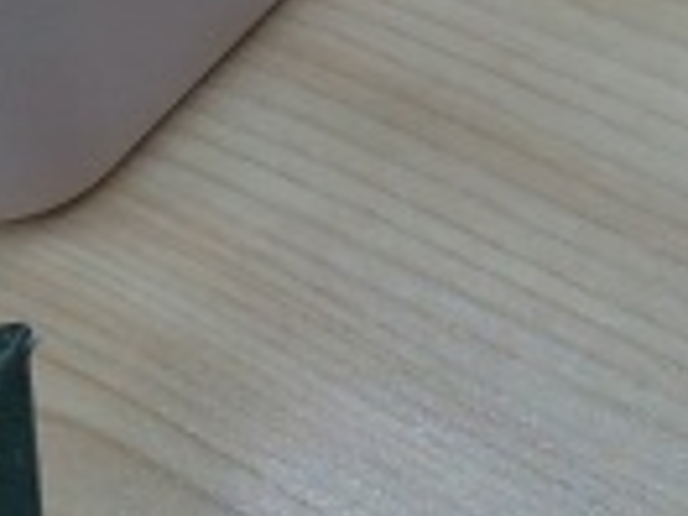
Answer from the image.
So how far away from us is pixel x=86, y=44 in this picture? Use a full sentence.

The distance between the lens and pixel x=86, y=44 is 13.8 cm.

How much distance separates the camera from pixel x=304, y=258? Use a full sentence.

The distance between the lens and pixel x=304, y=258 is 15.3 cm.

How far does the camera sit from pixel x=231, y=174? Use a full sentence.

From where the picture was taken, pixel x=231, y=174 is about 16.1 cm away.

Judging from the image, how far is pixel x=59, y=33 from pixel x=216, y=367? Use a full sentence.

A straight line from pixel x=59, y=33 to pixel x=216, y=367 would be 4.5 cm long.

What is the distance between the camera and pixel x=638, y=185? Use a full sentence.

The camera's distance to pixel x=638, y=185 comes out to 15.8 cm.

